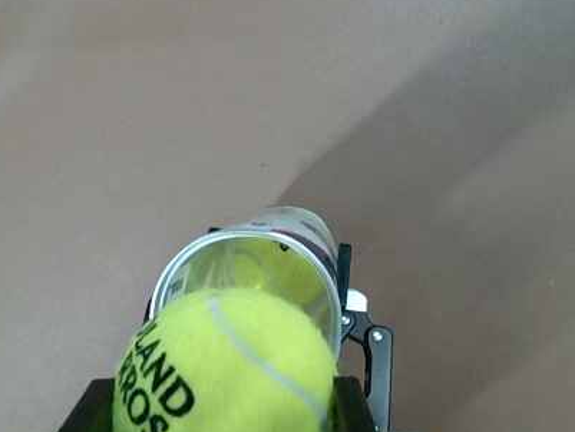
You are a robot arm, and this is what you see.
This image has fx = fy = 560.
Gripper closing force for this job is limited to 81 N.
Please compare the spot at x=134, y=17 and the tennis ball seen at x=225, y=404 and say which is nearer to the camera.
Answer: tennis ball seen at x=225, y=404
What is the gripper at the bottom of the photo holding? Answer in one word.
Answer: Ball
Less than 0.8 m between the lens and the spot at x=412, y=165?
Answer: yes
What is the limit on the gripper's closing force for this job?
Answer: The closing force is limited to 81 N.
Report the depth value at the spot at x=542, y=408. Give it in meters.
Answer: 0.435
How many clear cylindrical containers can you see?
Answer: There is one clear cylindrical container.
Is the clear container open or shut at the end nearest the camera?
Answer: The near end of the container is open.
